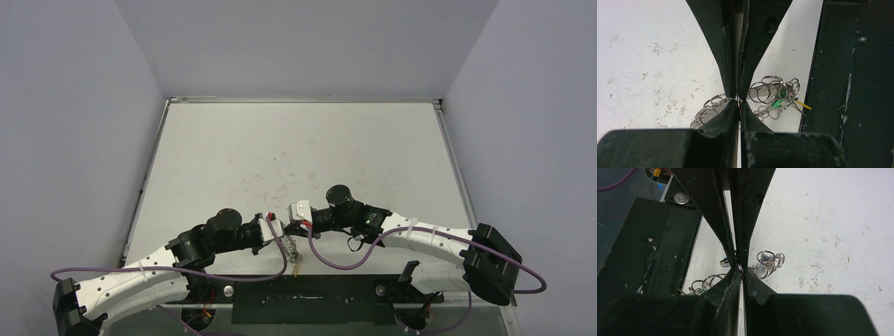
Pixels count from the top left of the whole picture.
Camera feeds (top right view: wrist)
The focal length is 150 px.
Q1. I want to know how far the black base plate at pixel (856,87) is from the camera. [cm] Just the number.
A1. 25.9

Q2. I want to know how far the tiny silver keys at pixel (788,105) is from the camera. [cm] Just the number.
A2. 27.3

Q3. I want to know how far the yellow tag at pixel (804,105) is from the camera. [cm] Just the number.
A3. 26.8

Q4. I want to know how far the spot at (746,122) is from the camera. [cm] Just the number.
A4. 8.9

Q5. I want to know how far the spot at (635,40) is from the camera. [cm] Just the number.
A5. 38.3

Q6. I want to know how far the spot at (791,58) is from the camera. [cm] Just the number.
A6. 29.6

